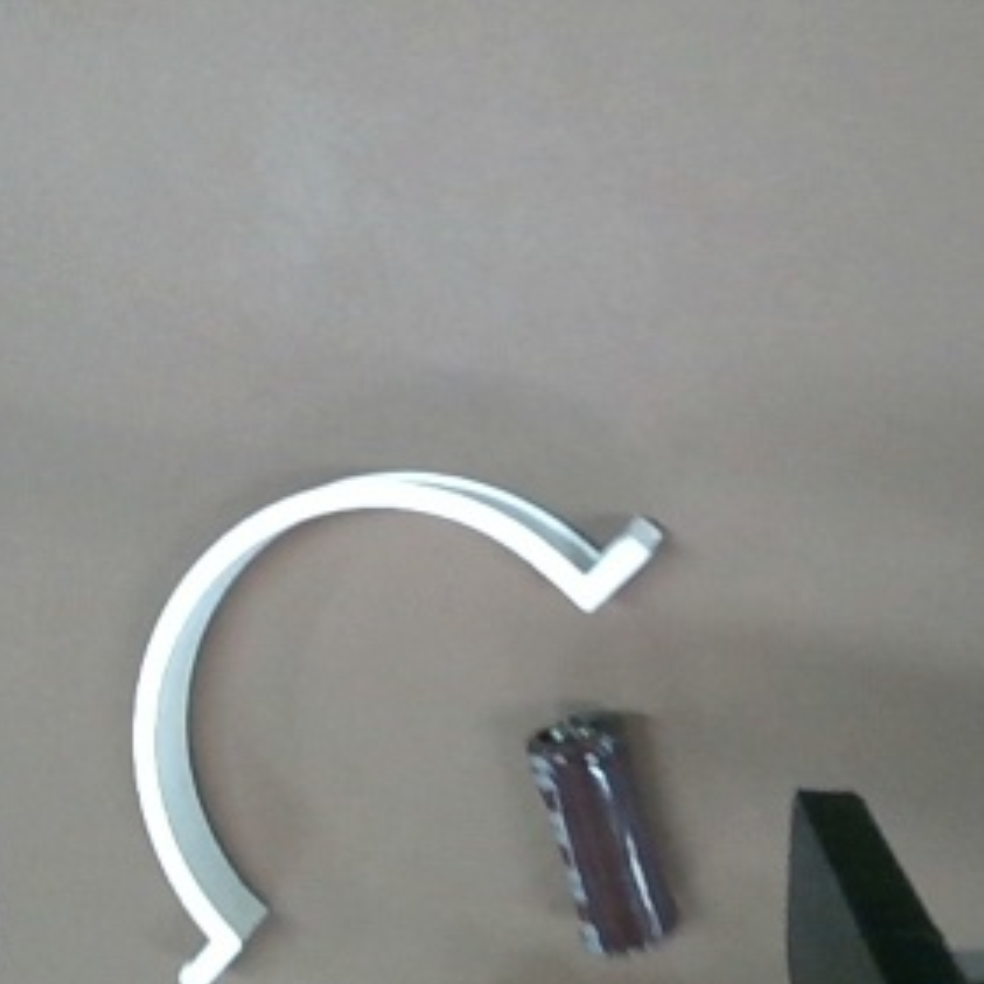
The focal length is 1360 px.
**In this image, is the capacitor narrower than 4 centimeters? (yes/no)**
yes

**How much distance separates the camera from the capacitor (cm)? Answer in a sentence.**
I'd say 37.8 centimeters.

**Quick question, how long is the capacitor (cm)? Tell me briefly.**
Around 6.6 centimeters long.

